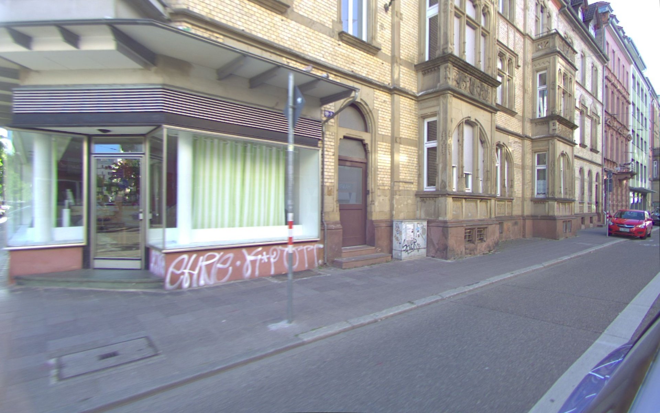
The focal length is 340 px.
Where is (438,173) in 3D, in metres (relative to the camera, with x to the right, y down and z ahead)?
(3.22, -0.79, 9.72)

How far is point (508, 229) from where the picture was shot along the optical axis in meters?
14.5

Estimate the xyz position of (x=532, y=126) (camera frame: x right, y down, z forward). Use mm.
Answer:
(9790, -3465, 16163)

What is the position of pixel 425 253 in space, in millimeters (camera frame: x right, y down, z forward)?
(2839, 1403, 9701)

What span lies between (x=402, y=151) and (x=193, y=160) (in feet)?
18.6

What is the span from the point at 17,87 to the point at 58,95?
0.72 meters

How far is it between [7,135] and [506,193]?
52.7 ft

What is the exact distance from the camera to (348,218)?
29.0 feet

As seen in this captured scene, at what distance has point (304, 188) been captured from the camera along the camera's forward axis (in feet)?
26.7

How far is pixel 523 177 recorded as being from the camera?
620 inches

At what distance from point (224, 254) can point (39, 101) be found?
3.96 metres

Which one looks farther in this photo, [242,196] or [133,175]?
[133,175]

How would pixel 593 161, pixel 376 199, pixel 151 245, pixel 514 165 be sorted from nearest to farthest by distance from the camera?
pixel 151 245 → pixel 376 199 → pixel 514 165 → pixel 593 161

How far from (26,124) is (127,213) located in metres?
6.89

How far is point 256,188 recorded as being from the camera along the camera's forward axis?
24.5 feet

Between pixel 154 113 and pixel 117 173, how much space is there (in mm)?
9877

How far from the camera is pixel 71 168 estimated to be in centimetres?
1293

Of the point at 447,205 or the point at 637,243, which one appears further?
the point at 637,243

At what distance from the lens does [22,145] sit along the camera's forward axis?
754 cm

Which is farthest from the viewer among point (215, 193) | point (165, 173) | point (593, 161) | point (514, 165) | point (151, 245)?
point (593, 161)

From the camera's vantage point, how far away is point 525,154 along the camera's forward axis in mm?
15855

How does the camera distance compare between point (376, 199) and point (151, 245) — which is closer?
point (151, 245)

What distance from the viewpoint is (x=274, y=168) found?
7694 millimetres
